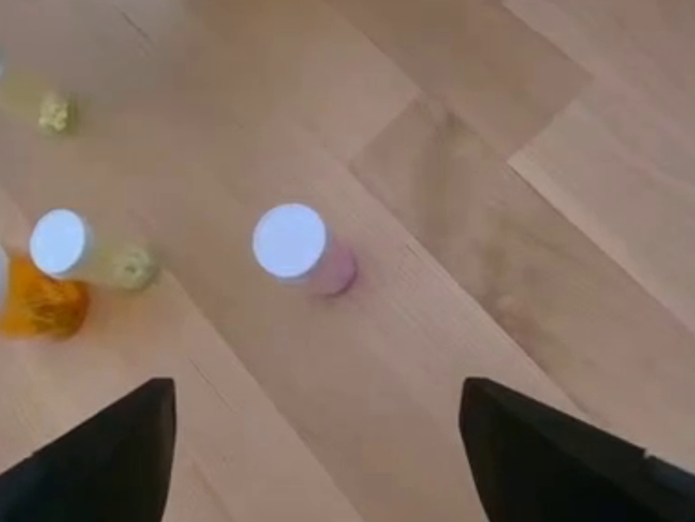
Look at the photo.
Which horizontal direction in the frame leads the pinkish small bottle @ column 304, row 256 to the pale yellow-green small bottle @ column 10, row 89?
left
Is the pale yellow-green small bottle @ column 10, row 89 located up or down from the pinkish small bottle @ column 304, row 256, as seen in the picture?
up
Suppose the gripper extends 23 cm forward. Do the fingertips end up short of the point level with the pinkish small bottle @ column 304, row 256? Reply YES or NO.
NO
